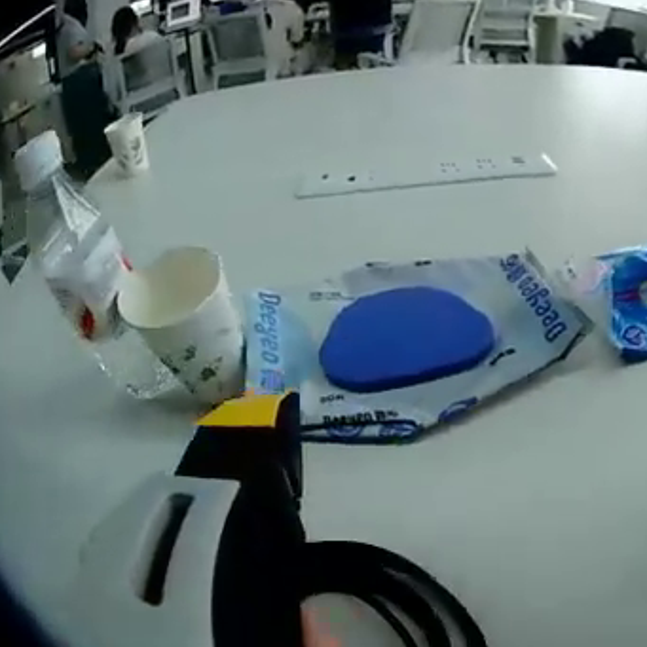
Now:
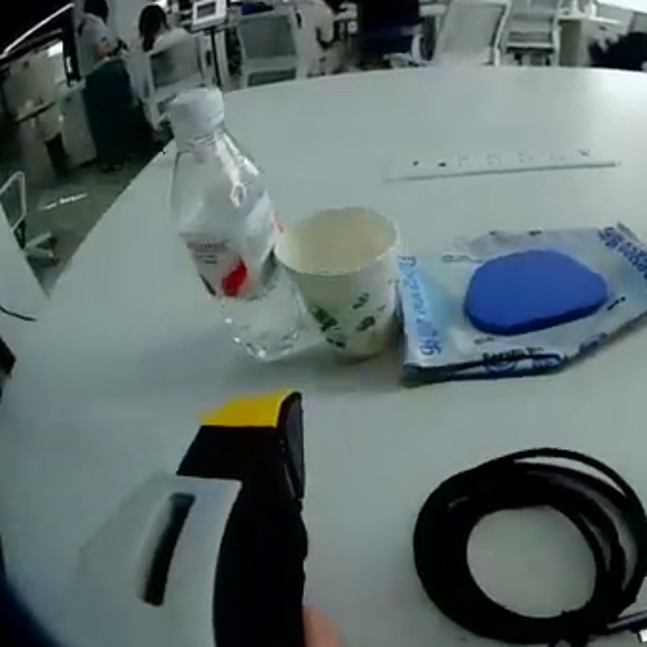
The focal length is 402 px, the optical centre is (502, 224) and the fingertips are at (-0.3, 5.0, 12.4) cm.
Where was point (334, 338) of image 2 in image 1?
[187, 384]
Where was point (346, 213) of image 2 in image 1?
[183, 253]
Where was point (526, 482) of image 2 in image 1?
[350, 570]
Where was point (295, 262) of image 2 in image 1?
[129, 310]
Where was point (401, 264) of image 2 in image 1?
[261, 304]
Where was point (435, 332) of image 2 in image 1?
[282, 386]
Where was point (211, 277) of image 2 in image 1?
[71, 320]
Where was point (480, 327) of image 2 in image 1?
[334, 381]
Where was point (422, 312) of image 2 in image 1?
[272, 360]
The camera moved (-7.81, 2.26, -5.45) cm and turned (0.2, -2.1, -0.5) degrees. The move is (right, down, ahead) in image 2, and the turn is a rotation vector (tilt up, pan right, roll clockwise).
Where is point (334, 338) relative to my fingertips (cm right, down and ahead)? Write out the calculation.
Same point in image 1: (187, 384)
Lens distortion: too large to triangulate
Depth by eye ≈ 23.1 cm
Right of the camera ≈ -10.6 cm
Down from the camera ≈ 7.2 cm
Offset = (right, down, depth) − fingertips = (-10.6, 7.2, 23.1) − (-0.3, 5.0, 12.4) = (-10.3, 2.2, 10.7) cm
Is that point where the fingertips would close? no
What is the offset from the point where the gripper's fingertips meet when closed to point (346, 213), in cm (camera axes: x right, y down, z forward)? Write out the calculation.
Same point in image 1: (183, 253)
Lens distortion: too large to triangulate
Depth by eye ≈ 24.6 cm
Right of the camera ≈ -10.1 cm
Down from the camera ≈ -0.7 cm
Offset = (right, down, depth) − fingertips = (-10.1, -0.7, 24.6) − (-0.3, 5.0, 12.4) = (-9.8, -5.7, 12.2) cm
Is that point where the fingertips would close? no
